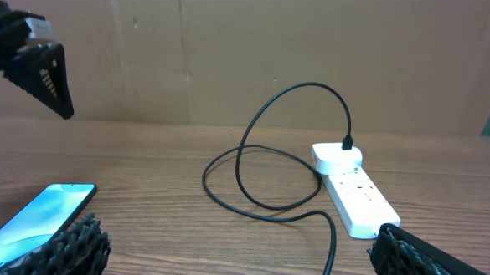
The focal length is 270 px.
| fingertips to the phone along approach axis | 0.198 m |
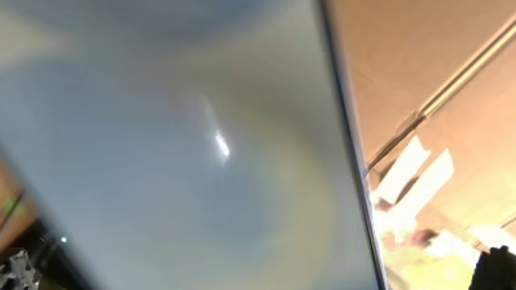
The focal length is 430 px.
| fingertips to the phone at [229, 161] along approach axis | 0.019 m |
